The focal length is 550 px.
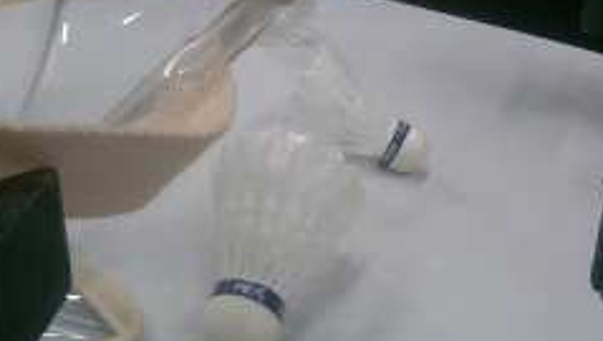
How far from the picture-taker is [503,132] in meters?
0.367

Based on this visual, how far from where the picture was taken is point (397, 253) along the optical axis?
0.247 m

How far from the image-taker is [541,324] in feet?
0.732

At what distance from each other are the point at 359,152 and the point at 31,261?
0.237 meters

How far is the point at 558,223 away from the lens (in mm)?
286

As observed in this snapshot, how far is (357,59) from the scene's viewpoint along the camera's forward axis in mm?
445

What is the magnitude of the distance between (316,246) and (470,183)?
0.453 feet

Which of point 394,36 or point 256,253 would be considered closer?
point 256,253

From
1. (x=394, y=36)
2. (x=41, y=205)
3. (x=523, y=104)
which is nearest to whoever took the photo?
(x=41, y=205)

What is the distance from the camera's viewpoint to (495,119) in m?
0.381

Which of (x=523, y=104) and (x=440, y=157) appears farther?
(x=523, y=104)

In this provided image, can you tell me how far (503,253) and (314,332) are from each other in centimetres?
10.6

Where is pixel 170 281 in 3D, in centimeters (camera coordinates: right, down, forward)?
(-5.1, 4.3, 21.1)

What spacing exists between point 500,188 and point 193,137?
0.791 ft

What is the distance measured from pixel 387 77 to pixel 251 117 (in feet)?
0.445

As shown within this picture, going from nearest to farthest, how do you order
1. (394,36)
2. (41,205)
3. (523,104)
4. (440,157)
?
(41,205), (440,157), (523,104), (394,36)

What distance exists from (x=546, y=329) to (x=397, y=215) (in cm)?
8.0

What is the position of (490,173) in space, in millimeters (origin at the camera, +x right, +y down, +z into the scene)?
(108, 1, 320)

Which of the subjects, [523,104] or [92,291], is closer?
[92,291]

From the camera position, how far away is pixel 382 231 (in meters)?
0.258

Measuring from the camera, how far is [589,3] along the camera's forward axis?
0.299 m

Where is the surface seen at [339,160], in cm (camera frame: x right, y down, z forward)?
(1.4, -0.4, 20.7)

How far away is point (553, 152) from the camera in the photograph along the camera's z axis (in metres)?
0.352
